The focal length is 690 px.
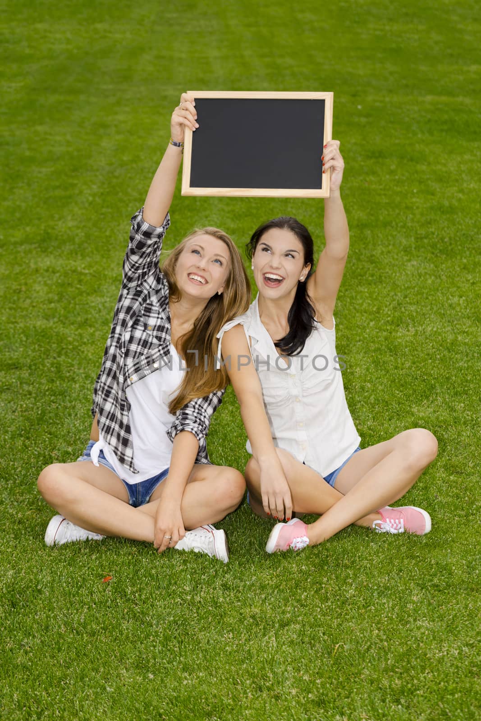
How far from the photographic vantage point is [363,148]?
29.8ft

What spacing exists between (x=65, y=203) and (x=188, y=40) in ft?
35.7

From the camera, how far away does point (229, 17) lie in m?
18.7

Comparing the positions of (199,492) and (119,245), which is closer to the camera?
(199,492)

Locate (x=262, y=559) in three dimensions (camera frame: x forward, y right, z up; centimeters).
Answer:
(276, 9, -80)

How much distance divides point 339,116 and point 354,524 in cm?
881

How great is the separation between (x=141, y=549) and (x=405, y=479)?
3.63 ft

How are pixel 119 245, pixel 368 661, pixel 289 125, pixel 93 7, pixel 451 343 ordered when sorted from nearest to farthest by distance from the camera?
pixel 368 661 → pixel 289 125 → pixel 451 343 → pixel 119 245 → pixel 93 7

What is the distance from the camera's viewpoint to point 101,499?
108 inches

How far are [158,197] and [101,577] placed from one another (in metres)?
1.52

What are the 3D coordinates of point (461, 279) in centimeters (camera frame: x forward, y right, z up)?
(573, 185, 68)

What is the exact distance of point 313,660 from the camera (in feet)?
7.32

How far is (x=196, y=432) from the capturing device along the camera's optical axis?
9.23 feet

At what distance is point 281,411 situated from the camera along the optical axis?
292 cm

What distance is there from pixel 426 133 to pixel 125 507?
833 cm

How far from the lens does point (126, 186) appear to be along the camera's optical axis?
8.15 metres

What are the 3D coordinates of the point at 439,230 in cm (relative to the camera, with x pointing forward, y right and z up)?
(668, 194, 126)

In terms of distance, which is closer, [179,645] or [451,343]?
[179,645]

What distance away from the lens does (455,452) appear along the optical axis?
363cm

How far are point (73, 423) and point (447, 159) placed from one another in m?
6.41

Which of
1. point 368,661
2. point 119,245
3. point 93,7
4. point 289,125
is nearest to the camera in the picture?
point 368,661

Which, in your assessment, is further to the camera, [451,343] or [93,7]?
[93,7]

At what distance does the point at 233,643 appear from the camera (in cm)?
231
